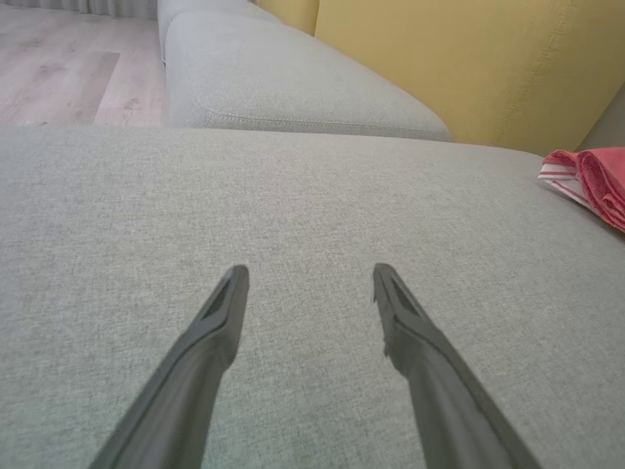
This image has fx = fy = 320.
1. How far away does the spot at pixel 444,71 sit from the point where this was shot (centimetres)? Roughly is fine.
77
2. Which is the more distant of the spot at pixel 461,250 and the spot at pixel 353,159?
spot at pixel 353,159
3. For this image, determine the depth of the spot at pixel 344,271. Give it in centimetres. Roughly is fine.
19
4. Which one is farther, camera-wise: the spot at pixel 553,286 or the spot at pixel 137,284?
spot at pixel 553,286
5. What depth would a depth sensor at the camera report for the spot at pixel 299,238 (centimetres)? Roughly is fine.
20
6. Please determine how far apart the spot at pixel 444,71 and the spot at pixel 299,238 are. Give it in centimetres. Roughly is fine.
76
